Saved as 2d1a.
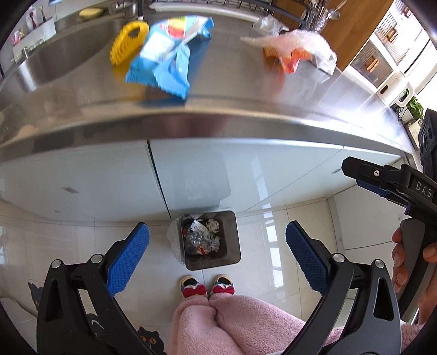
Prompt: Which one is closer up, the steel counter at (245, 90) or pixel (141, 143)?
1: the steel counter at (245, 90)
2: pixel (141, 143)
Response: 1

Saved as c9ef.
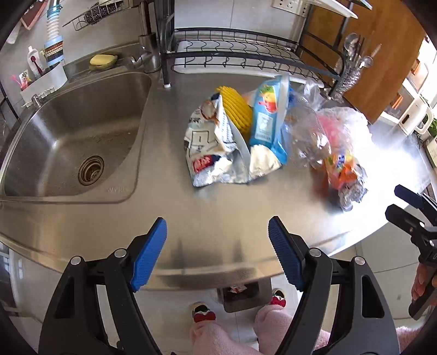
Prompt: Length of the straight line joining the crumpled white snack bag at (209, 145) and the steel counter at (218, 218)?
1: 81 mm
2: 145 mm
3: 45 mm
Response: 1

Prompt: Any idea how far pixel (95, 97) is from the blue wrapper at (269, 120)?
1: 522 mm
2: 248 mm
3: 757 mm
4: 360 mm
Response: 1

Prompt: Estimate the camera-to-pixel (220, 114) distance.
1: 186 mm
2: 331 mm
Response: 1

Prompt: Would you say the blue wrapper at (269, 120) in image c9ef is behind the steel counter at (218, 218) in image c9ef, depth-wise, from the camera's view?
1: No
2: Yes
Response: 2

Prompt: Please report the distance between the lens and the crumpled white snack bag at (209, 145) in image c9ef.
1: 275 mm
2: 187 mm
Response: 2

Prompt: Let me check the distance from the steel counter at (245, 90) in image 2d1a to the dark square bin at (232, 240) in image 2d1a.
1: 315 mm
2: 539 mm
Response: 2

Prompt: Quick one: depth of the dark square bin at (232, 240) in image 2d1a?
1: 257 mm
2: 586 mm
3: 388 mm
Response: 2

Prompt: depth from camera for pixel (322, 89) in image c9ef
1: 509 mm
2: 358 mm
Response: 2

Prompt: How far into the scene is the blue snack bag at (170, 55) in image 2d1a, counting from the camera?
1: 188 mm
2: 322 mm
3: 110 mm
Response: 3

